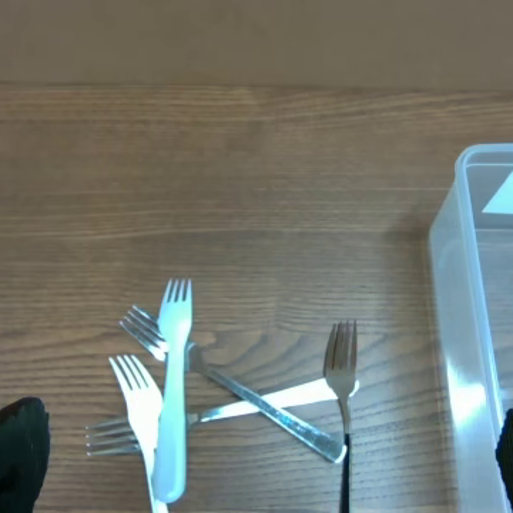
[request] If a printed copy of the photo were rotated by 180 degrees twice, where would the metal fork at (339,364) be, left or right?
[reply] right
[request] For someone standing in front of the camera and facing it, is the dark handle at (346,465) to their right or left?
[reply] left
[request] Pulling the metal fork at (339,364) to centre it in the picture: is the leading edge its right or left side?
[reply] left
[request] Turning the photo upside down by flipping it top to bottom, on which side would the dark handle at (346,465) appear, left or right?
[reply] right
